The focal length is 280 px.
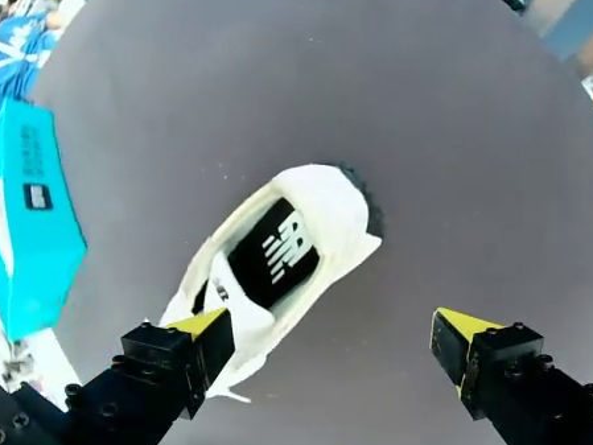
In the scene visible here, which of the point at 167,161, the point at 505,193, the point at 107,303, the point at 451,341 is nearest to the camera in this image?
the point at 451,341

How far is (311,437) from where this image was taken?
10.17 inches

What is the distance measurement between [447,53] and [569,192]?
7.61 inches

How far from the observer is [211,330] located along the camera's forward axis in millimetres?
91

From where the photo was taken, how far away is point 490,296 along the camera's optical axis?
0.207 m

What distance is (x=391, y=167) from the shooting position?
0.230 m

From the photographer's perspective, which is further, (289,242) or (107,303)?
(107,303)

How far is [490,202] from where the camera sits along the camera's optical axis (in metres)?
0.206

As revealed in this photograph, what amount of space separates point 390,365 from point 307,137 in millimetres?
231

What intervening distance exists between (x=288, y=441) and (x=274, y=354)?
0.440 feet

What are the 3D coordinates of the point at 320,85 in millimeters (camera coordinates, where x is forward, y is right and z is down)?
(245, 20, -132)

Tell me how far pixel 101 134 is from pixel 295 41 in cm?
31.6

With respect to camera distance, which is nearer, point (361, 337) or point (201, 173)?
point (361, 337)

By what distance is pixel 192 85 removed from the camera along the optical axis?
28.6 cm

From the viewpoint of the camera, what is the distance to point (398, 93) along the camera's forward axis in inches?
8.89

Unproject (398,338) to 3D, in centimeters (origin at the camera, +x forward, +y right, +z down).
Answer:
(23.2, 9.1, 11.0)

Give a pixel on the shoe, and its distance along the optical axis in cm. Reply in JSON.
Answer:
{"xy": [284, 267], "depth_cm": 21.6}

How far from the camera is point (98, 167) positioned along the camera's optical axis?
13.20 inches
